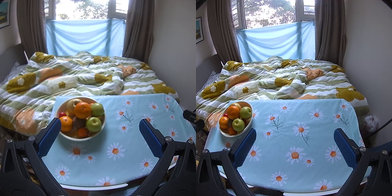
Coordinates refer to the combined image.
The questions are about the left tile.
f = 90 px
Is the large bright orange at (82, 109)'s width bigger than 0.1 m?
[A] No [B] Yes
A

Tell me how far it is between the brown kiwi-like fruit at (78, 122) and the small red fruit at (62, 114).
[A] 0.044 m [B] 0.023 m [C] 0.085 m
C

